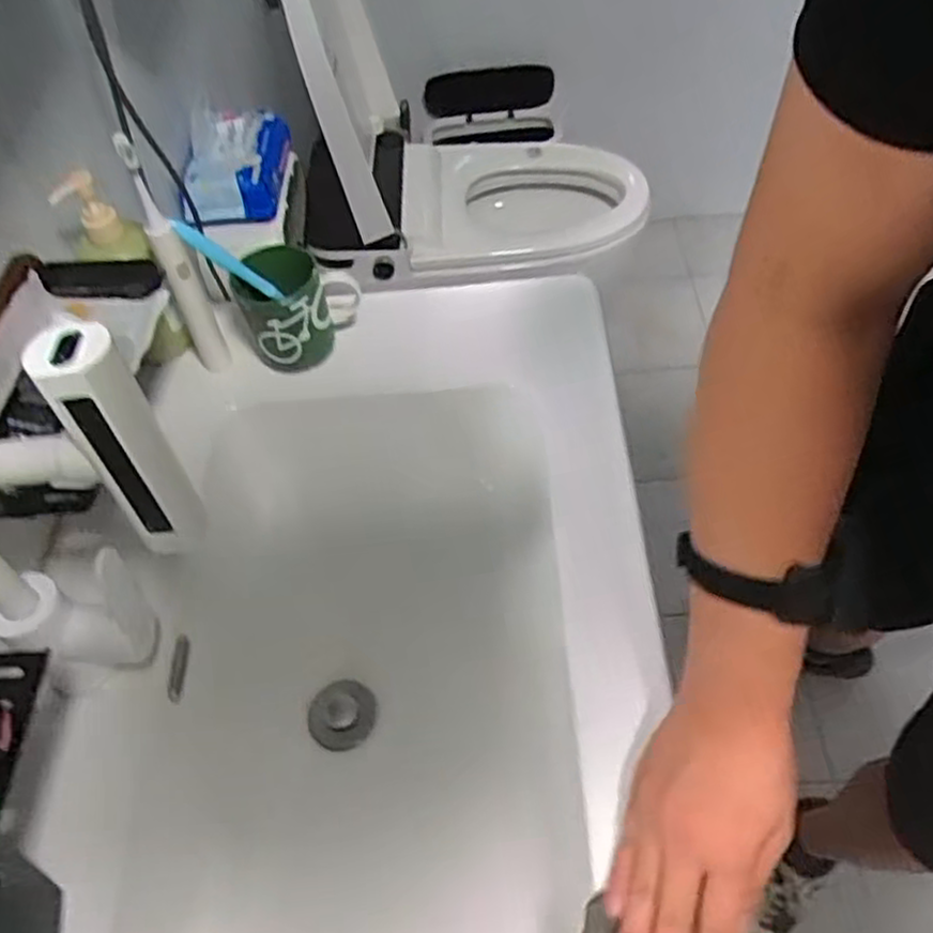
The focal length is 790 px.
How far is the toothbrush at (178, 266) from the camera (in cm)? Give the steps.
Opposite edges: (119, 132), (221, 370)
Actual size parallel to the image plane: about 22.9 cm
Size in the image = sqrt((221 - 119)^2 + (370 - 132)^2) = 259 px
Distance from the camera = focal length * actual size / size in the image = 790 * 22.9 / 259 = 69.8 cm
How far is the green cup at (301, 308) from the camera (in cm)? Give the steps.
Opposite edges: (232, 295), (361, 295)
Actual size parallel to the image plane: about 12.5 cm
Size in the image = 361 - 232 = 129 px
Distance from the camera = focal length * actual size / size in the image = 790 * 12.5 / 129 = 76.6 cm
